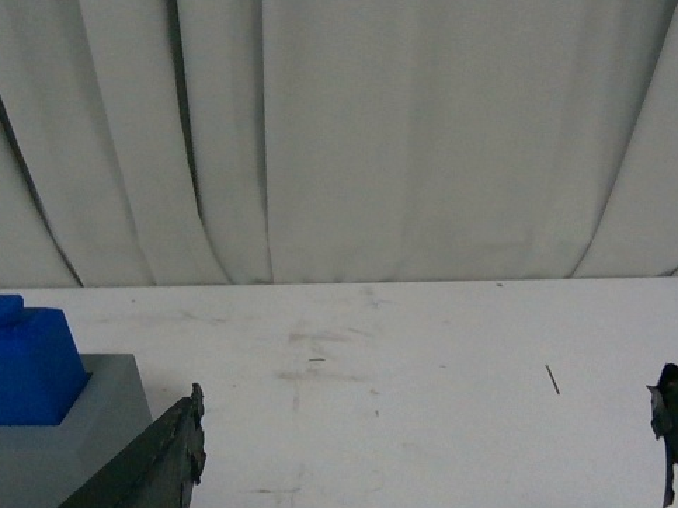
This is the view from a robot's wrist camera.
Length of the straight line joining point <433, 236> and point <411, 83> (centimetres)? Around 16.5 cm.
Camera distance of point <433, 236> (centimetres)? Looks like 58.8 cm.
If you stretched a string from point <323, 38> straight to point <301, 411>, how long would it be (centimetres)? I get 31.1 cm.
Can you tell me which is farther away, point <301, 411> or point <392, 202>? Point <392, 202> is the farther one.
